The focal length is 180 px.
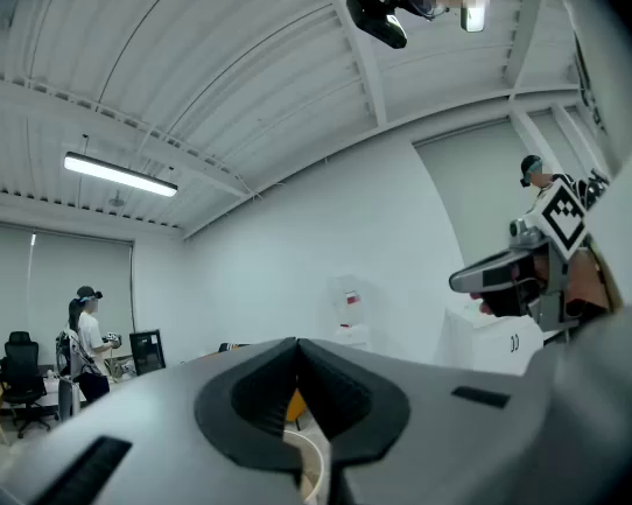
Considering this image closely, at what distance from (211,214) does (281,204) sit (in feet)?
4.457

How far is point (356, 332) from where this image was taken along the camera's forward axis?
1471 millimetres

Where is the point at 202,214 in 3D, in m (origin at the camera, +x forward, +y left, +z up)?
(2.806, 2.075, 0.718)

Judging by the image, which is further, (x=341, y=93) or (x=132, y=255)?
(x=132, y=255)

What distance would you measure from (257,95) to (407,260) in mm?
2110

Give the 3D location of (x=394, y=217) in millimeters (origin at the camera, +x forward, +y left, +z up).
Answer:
(1763, -822, 361)

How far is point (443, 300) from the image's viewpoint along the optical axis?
1492mm

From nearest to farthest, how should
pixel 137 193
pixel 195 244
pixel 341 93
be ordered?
pixel 341 93 < pixel 137 193 < pixel 195 244

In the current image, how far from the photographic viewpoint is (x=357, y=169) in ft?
6.471

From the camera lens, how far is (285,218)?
2305 mm

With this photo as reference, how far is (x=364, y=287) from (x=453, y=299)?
0.881m

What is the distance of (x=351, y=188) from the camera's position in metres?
1.981

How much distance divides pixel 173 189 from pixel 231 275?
155.9 cm

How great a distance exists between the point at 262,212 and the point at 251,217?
0.792ft

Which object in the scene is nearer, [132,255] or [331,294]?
[331,294]

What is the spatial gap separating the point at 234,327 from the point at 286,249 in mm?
1532

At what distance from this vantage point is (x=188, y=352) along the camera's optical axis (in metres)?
2.635

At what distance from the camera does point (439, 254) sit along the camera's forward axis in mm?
1558

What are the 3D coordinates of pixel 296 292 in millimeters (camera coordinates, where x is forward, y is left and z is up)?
(2112, 231, -487)

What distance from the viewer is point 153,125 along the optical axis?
0.880 m

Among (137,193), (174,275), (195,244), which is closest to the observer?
(137,193)

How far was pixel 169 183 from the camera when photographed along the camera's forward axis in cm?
147.2

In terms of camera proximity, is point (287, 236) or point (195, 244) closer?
point (287, 236)
